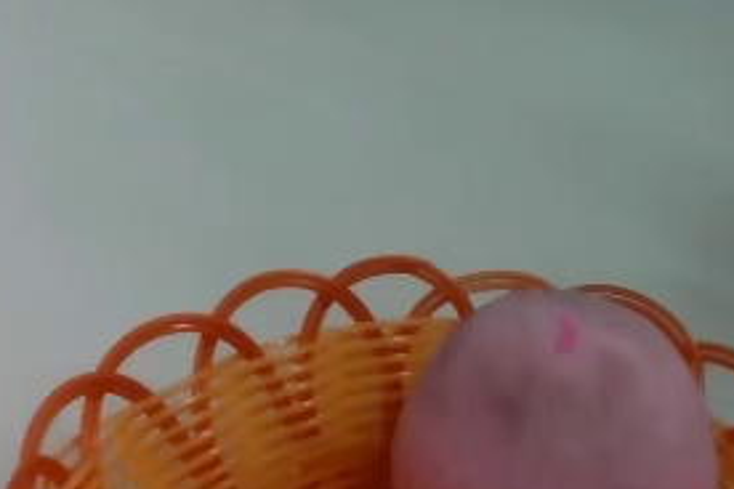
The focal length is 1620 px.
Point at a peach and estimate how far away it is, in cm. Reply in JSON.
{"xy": [557, 453], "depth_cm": 29.3}
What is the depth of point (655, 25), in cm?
70.0
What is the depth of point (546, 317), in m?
0.306
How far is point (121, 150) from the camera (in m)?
0.470
